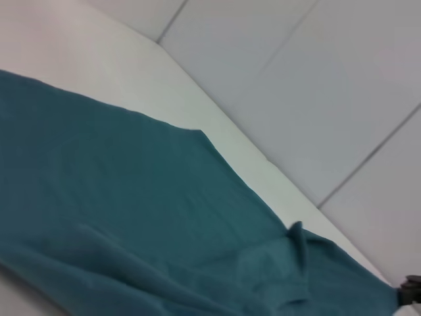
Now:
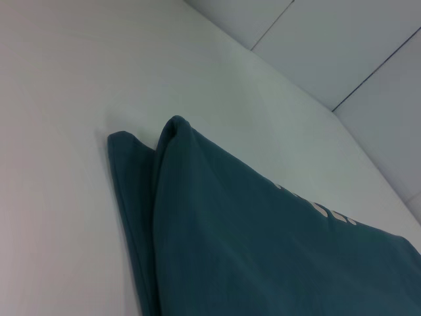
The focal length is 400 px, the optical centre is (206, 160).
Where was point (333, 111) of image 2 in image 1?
[158, 43]
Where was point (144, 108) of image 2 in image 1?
out of view
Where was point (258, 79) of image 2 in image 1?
[66, 10]
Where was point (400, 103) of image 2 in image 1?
[210, 26]
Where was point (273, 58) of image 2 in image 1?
out of view
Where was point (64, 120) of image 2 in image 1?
out of view
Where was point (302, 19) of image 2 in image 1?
out of view
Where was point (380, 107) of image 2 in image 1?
[195, 32]
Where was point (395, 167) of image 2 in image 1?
[215, 84]
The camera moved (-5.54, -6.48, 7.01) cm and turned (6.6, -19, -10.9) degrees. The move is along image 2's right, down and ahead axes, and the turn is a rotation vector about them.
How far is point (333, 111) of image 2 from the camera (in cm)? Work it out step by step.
Match in image 1: (158, 43)
Lens distortion: small
With the camera's turn undone = (158, 43) rotated by (-6.6, 19, 10.9) degrees = (310, 95)
Disparity in x = 310 - 333 = -23 px
Pixels from centre = 310 - 206 = 104 px
Depth = (focal length * move right - pixels from centre * move ahead) / disparity = (400 * (-5.54) - 104 * 7.01) / (-23) = (-2216 - 729.04) / (-23) = -2945.04 / (-23) = 128.0 cm
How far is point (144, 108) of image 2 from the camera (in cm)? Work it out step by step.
Match in image 1: out of view, so can't triangulate
Estimated depth ≈ 41.7 cm
